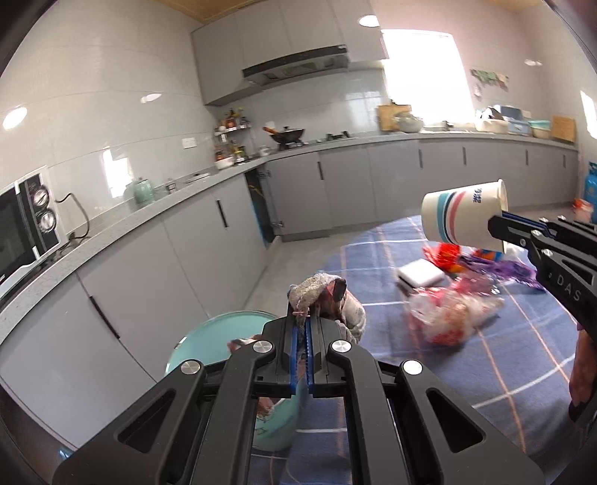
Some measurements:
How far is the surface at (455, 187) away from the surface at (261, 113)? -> Around 200 centimeters
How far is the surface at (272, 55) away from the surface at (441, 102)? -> Around 174 centimeters
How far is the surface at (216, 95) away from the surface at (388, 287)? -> Around 228 centimeters
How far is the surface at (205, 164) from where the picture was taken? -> Around 188 centimeters
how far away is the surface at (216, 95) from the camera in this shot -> Around 178 centimeters
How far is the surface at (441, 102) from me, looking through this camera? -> Around 170 centimeters
